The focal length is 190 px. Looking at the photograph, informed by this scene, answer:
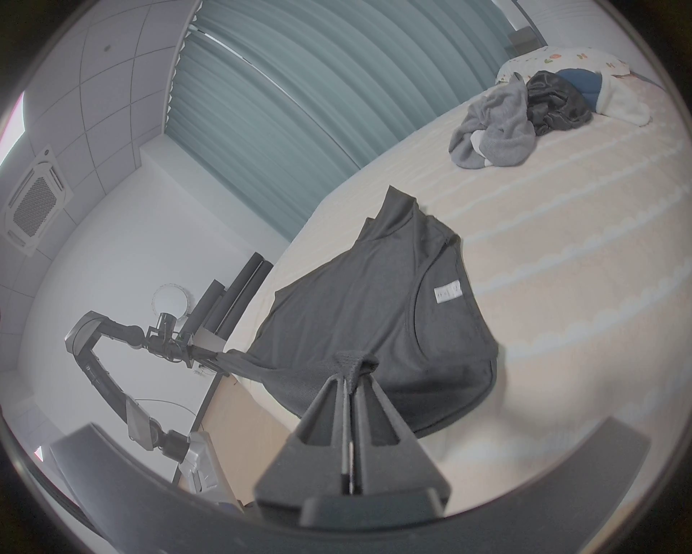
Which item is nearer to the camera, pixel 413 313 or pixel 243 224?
pixel 413 313

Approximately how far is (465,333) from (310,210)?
228.9cm

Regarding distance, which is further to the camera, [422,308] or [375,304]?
[375,304]

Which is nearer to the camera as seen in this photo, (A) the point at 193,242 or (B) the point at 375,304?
(B) the point at 375,304

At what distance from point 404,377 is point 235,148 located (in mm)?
2602

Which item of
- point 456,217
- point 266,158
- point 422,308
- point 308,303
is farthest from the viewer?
point 266,158

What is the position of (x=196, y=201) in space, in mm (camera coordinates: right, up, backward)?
(-1977, 1009, -1962)

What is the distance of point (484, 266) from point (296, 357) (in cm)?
32.8

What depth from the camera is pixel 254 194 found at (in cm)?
224.1

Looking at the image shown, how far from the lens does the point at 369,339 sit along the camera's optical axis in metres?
0.235

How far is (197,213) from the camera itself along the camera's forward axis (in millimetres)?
2016

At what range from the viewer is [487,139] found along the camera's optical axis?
234 millimetres

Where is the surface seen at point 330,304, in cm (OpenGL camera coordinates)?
(-3.0, -5.3, -36.7)

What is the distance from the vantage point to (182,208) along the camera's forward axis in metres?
1.912

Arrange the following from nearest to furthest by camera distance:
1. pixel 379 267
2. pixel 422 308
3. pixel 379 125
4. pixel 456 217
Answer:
pixel 422 308 < pixel 456 217 < pixel 379 267 < pixel 379 125

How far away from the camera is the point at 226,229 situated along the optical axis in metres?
2.212

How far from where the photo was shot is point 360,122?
1249 mm

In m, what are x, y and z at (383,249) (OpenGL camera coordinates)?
(0.072, 0.052, -0.351)

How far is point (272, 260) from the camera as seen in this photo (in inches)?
102.77

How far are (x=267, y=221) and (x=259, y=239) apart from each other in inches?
12.51

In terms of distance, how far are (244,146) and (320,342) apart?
7.819ft

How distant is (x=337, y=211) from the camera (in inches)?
34.19

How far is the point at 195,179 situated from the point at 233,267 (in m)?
1.375
